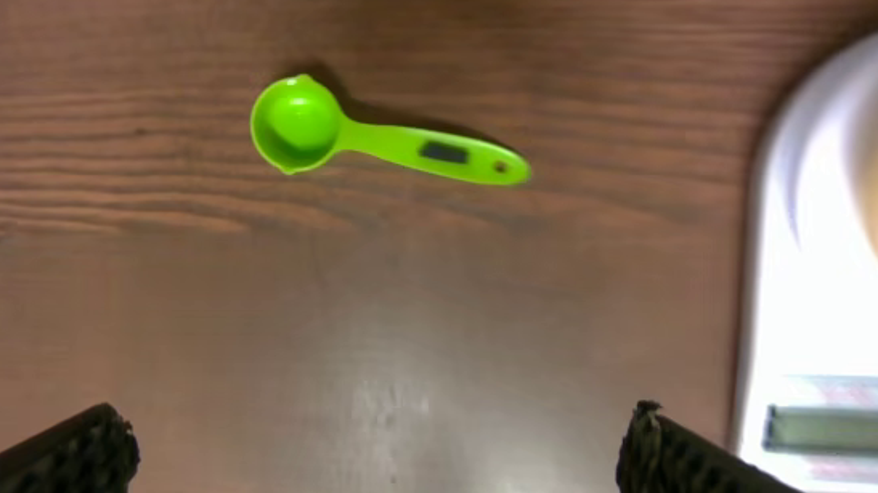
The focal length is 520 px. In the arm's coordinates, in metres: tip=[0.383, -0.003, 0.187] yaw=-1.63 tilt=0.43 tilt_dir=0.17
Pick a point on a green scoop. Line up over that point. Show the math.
Green scoop: at (344, 135)
Spot straight below the gripper: (416, 307)
Offset right in the picture ≈ -0.036 m
Offset up in the picture ≈ 0.089 m
Picture right, in the arm's axes = (cos(yaw), sin(yaw)) = (cos(-1.63), sin(-1.63)) = (-0.059, -0.998)
Picture up, in the arm's axes = (-sin(yaw), cos(yaw)) = (0.998, -0.059)
Move = offset right × picture right + offset up × picture up = -0.036 × (-0.059, -0.998) + 0.089 × (0.998, -0.059) = (0.091, 0.031) m
Goal = tip + move = (0.383, -0.003) + (0.091, 0.031) = (0.474, 0.028) m
Length of the move = √(0.091² + 0.031²) = 0.096 m
Lined up to begin with (within 0.02 m)? 0.096 ≥ 0.02, so no
